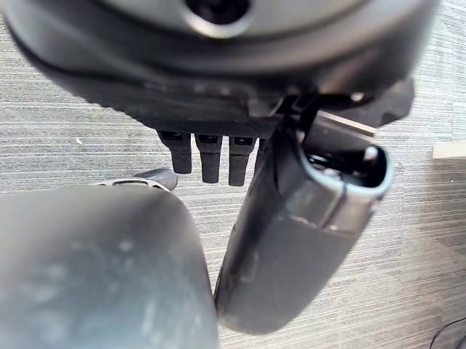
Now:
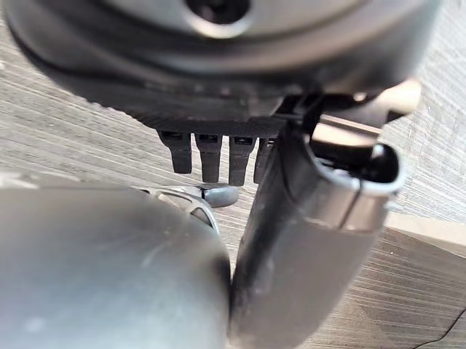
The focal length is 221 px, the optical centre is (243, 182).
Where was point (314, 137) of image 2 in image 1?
moved
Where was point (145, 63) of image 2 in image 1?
on the gripper
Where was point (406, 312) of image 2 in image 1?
out of view
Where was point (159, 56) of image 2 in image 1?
on the gripper
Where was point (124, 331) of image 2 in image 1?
out of view
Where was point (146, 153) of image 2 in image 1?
hidden
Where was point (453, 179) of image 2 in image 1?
out of view
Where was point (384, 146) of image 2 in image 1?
on the gripper
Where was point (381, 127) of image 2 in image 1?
on the gripper
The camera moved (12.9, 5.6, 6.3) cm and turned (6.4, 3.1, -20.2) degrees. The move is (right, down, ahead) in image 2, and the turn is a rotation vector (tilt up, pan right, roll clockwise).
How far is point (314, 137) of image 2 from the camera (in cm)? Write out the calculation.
In image 1: it moved, so can't triangulate
Estimated depth ~ 5.0 cm
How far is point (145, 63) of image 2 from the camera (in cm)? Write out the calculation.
In image 1: it moves with the camera, so can't triangulate
Estimated depth ~ 4.3 cm
